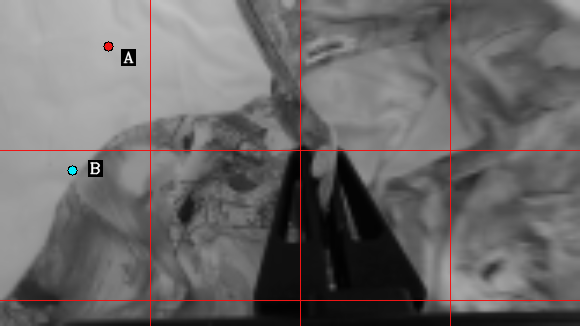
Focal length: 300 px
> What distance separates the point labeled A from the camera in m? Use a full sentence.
The distance from the camera to the point labeled A is 0.267 metres.
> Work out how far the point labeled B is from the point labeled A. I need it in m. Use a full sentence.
The point labeled A lies at a distance from the point labeled B of about 0.117 metres.
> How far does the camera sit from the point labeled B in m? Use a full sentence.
As far as I can tell, the point labeled B is 0.241 metres from the camera.
